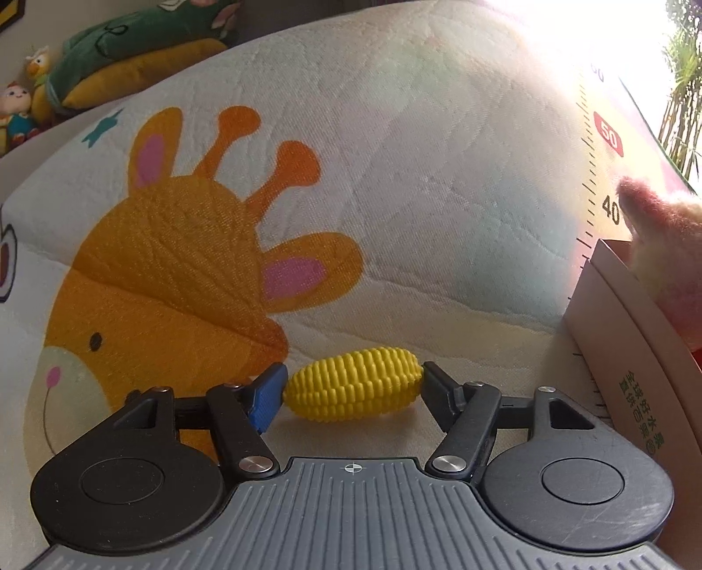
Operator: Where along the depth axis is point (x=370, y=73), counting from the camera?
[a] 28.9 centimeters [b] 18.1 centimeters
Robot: [b] 18.1 centimeters
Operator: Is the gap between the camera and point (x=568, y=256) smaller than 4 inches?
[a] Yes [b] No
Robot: [b] No
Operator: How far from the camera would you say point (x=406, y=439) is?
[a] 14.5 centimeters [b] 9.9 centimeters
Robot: [a] 14.5 centimeters
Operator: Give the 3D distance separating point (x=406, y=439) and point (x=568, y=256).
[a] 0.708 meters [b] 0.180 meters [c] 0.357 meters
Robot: [b] 0.180 meters
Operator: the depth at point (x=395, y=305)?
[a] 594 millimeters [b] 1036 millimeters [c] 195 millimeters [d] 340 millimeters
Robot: [c] 195 millimeters
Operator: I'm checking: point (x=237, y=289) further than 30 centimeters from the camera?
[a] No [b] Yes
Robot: [a] No
